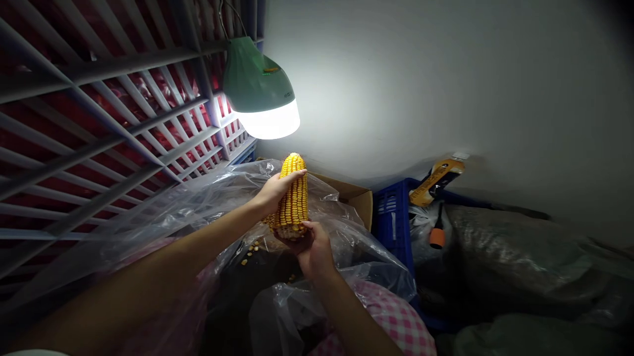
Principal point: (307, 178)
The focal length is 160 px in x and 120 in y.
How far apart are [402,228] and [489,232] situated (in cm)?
22.3

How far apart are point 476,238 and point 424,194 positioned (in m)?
0.192

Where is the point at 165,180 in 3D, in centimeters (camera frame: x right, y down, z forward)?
(-21.5, 0.5, 23.6)

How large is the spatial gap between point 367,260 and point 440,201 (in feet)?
1.180

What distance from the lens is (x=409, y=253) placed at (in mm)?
368

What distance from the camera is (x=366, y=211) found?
1.845 feet

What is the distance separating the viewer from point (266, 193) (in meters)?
0.246

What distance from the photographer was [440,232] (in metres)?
0.424

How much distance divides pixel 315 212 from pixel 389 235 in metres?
0.238

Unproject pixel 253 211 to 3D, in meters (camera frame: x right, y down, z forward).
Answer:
(-0.077, 0.067, 0.229)

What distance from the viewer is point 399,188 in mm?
525

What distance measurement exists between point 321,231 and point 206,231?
154 millimetres

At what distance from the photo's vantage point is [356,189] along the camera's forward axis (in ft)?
1.986

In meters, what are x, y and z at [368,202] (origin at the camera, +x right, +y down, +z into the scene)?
(0.227, 0.119, 0.568)

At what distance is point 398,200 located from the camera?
1.639 feet

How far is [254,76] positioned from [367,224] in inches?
21.93

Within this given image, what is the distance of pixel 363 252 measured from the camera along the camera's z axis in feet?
1.459

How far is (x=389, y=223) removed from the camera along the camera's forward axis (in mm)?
487
